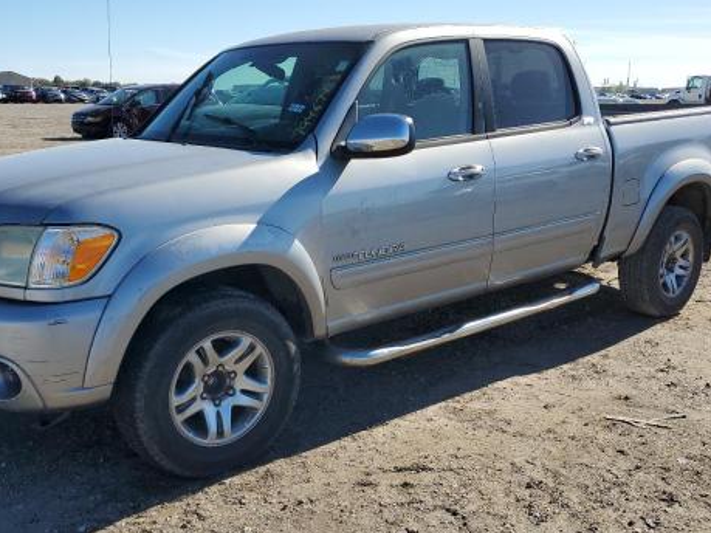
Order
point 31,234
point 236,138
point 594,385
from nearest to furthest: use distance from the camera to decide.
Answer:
point 31,234 → point 236,138 → point 594,385

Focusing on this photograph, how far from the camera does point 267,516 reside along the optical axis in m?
3.21

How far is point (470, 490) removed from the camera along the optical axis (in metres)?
3.45

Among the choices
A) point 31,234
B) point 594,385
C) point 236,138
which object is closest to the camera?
point 31,234

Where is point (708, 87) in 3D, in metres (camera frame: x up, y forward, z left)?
(7.17, 32.81, -14.11)

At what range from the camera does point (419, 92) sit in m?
4.21

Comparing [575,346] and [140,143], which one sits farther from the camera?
[575,346]

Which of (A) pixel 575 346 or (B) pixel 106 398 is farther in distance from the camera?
(A) pixel 575 346

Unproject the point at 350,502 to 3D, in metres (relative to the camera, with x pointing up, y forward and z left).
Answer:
(-0.98, 3.34, 0.02)

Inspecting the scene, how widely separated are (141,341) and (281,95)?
5.20ft

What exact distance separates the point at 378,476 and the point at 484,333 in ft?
6.86

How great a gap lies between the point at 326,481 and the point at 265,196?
1271mm

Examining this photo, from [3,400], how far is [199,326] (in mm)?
800

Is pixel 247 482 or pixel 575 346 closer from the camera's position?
pixel 247 482

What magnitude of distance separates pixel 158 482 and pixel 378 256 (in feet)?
4.73

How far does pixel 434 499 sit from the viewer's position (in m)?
3.37

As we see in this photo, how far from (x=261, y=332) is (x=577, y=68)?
2908 mm

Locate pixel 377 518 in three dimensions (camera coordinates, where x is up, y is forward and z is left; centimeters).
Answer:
(-101, 323, -9)

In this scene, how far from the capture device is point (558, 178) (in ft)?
15.4

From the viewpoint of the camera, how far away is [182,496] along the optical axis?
3.35m

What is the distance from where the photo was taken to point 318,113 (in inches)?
150

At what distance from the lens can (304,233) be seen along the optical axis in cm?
356

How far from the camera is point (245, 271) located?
366cm
